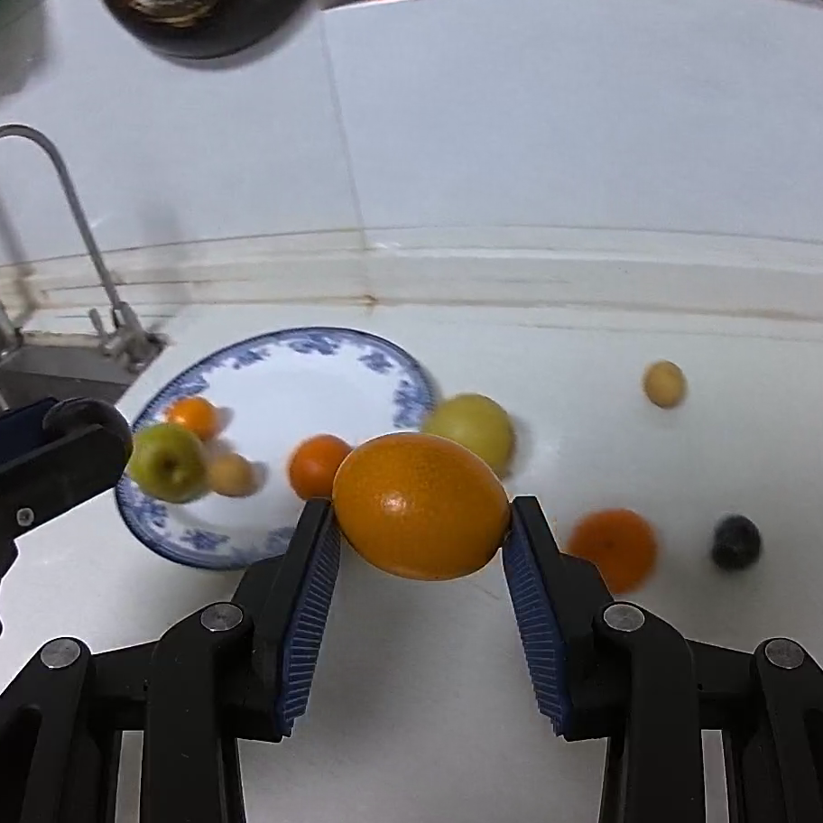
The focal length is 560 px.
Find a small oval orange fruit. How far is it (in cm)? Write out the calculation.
Position in the image: (314, 465)
Endpoints: (301, 497), (329, 434)
Apparent span = sqrt((329 - 301)^2 + (497 - 434)^2) = 69 px
Actual span ≈ 3.7 cm
Distance from the camera = focal length * actual span / apparent span = 560 * 3.7 / 69 = 30.0 cm
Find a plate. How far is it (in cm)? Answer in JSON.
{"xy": [284, 387], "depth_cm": 39.1}
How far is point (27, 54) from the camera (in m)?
0.403
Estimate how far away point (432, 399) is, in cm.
34.4
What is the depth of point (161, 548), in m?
0.272
